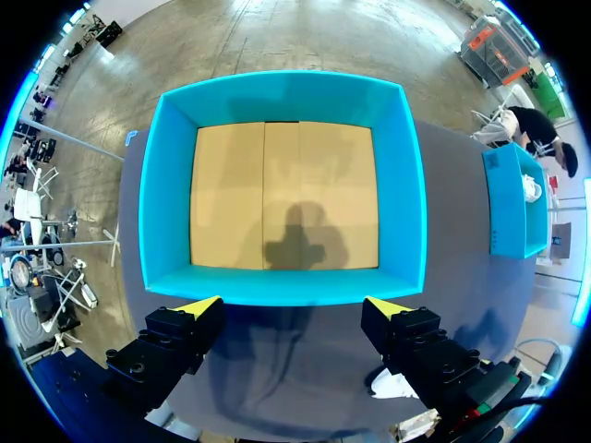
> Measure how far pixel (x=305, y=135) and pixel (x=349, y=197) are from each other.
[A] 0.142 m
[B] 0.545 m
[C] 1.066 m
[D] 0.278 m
A
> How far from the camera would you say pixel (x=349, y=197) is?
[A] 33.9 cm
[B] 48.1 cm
A
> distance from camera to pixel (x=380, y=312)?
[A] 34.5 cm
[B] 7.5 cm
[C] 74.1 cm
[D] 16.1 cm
B
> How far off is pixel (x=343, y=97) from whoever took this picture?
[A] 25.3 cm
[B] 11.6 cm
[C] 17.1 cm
A
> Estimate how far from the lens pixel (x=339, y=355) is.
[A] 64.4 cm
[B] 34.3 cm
B
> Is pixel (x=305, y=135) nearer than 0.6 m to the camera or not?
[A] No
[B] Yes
B
